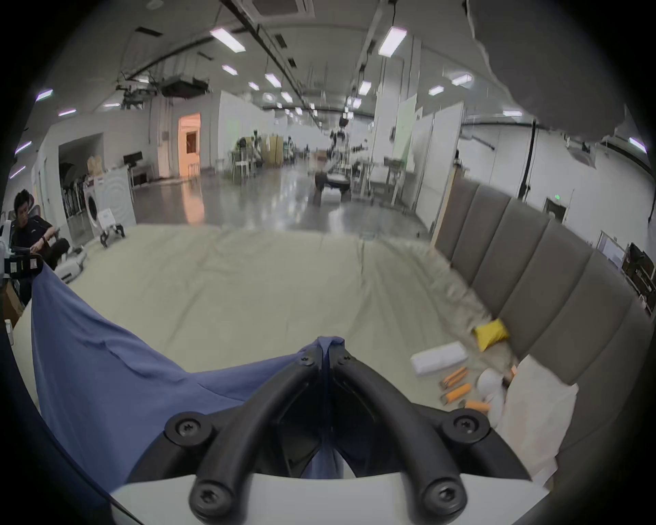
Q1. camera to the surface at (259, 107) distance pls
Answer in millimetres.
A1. I'd estimate 5191 mm.

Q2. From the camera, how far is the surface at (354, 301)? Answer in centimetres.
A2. Close to 48.7 cm.

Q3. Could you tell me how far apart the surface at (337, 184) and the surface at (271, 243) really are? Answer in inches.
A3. Approximately 122.7 in.

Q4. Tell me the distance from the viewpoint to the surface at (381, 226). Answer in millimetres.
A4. 2407 mm from the camera.

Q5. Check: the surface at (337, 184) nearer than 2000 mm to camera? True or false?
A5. false

